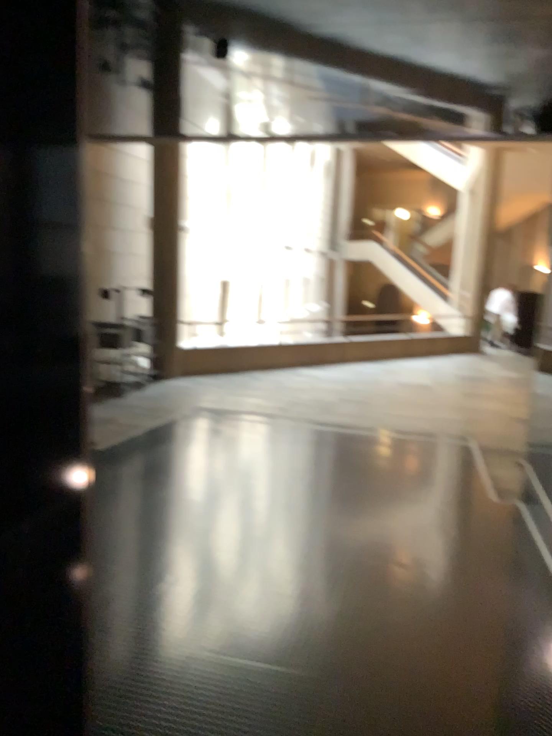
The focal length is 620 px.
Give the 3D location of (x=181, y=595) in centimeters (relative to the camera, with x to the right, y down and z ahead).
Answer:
(-48, 114, 310)

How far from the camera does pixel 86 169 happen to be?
3.62ft

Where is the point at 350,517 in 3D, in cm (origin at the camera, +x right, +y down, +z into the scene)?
(51, 106, 435)

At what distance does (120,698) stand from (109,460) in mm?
1494

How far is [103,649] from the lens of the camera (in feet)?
8.34

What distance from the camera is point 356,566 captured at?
3.62 metres

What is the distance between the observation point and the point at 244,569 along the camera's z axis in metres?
3.50

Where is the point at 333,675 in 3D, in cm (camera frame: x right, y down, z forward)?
(23, 125, 252)

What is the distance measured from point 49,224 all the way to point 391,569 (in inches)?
122

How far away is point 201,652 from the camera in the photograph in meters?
2.62

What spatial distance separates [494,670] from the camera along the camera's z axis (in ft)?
8.69

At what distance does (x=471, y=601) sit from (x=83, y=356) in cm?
284

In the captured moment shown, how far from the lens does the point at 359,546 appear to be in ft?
12.8

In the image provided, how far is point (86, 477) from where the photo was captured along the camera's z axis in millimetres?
1167

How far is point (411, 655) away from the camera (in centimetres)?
271
